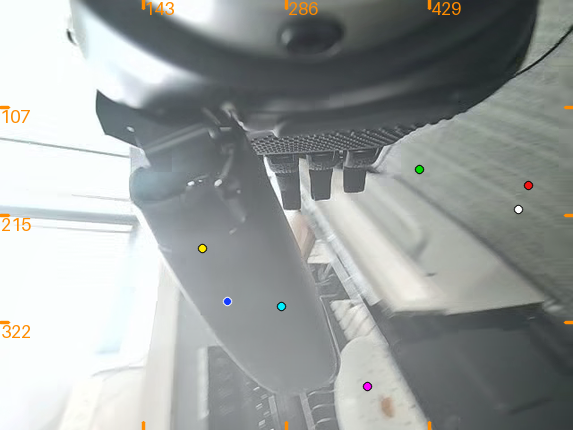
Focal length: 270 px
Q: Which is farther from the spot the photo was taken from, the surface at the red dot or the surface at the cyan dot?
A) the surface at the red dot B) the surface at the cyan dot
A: A
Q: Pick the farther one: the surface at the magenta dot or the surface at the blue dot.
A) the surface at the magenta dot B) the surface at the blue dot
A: A
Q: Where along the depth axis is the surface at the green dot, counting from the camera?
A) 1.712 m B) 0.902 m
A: B
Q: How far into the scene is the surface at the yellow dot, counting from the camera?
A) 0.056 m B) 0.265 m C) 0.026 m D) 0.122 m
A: A
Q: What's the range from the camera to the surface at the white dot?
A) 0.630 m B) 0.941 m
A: A
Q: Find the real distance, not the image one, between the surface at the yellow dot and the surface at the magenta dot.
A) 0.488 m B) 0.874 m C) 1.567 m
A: A
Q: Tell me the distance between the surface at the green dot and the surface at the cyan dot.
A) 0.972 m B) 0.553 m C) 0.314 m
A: A
